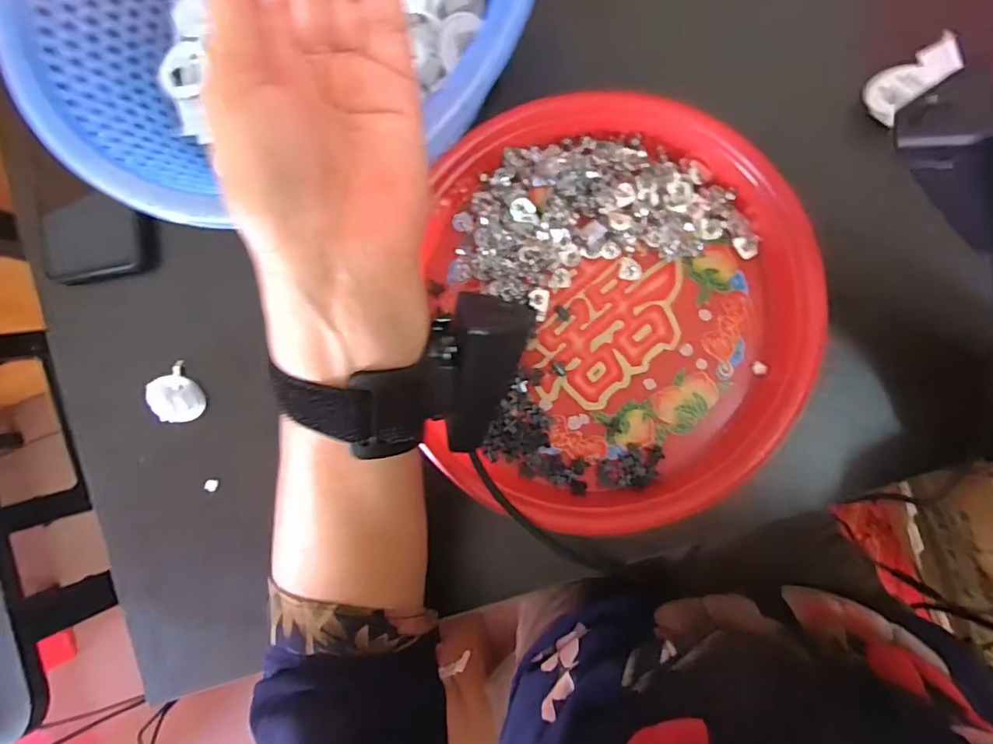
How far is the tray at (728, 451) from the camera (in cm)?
32.7
